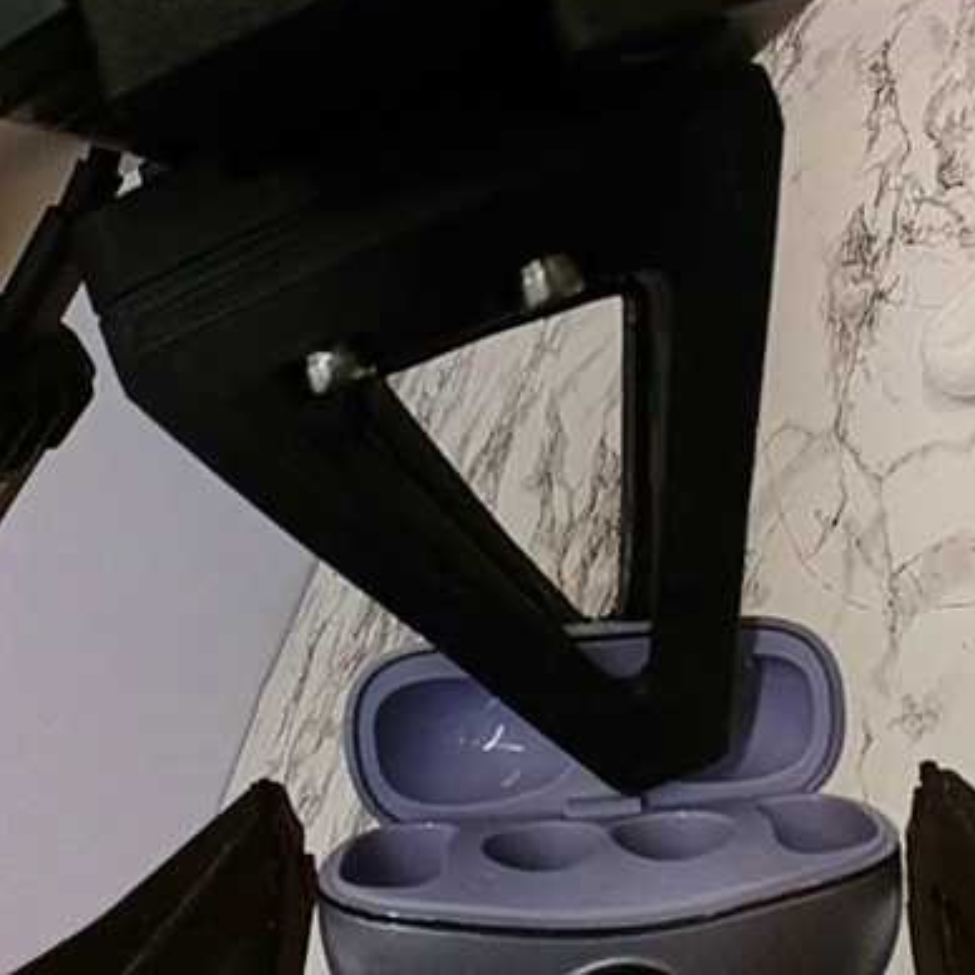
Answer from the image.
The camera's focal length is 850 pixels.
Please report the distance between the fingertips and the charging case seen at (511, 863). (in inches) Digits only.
0.6
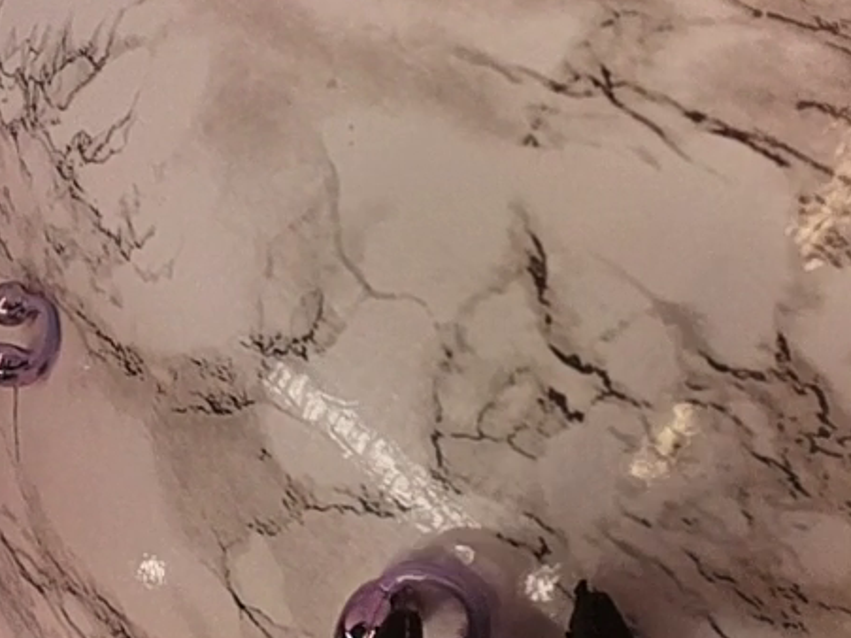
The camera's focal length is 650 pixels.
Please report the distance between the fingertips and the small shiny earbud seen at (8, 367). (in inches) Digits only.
5.6
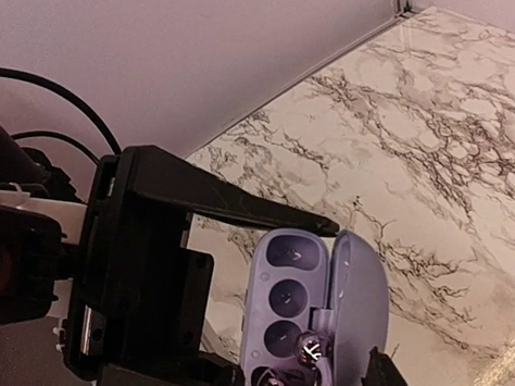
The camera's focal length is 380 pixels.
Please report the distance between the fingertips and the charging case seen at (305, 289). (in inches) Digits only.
1.4
